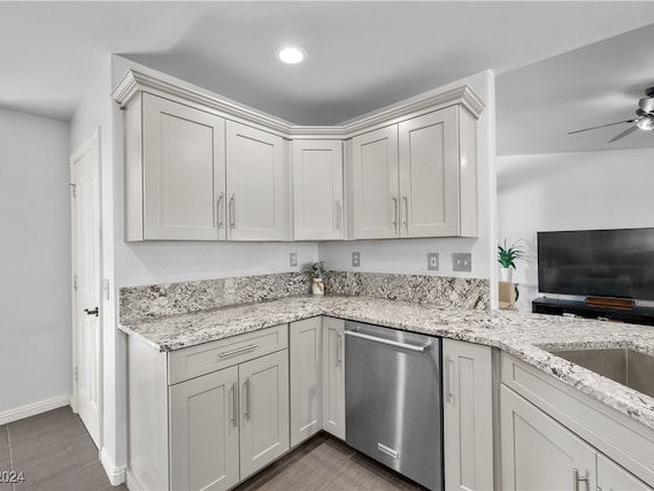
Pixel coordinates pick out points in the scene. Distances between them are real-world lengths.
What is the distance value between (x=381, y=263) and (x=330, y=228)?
52 cm

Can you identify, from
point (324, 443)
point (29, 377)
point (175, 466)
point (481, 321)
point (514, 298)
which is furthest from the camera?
point (514, 298)

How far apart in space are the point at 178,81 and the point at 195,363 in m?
1.87

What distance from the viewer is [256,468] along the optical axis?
1.71 meters

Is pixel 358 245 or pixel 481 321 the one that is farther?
pixel 358 245

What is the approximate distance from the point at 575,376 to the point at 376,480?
4.30ft

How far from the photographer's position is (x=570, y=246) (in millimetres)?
4138

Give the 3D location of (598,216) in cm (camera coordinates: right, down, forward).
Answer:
(363, -38, 413)

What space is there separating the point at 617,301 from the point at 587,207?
1.26m

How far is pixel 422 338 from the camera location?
1613 mm

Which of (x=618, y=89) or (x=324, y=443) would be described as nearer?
(x=324, y=443)

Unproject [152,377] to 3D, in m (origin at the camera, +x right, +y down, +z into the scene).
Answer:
(-0.85, 0.64, 1.50)

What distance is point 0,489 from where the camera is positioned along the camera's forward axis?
174 centimetres

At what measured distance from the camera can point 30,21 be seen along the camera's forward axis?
4.98ft

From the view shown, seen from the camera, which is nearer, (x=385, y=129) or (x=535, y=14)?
(x=535, y=14)

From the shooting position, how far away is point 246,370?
5.48 feet

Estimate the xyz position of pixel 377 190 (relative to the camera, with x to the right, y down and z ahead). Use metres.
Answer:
(0.37, -0.40, 2.24)

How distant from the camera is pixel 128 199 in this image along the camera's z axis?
1786 mm

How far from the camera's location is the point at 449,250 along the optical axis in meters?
2.18

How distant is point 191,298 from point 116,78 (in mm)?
1396

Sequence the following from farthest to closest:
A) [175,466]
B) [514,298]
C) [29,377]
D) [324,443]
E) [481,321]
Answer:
[514,298], [29,377], [324,443], [481,321], [175,466]

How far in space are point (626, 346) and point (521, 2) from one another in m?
1.64

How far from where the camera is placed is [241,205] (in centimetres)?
208
